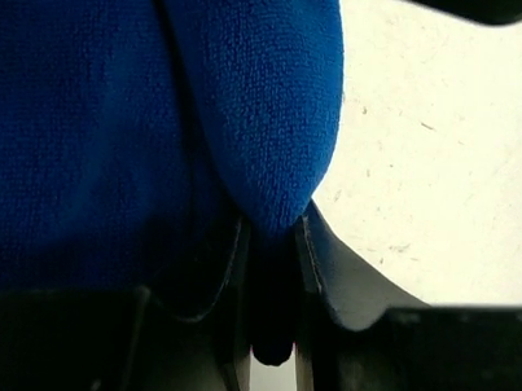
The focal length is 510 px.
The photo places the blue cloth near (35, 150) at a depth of 10.8 cm.
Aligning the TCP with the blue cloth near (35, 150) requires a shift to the left.
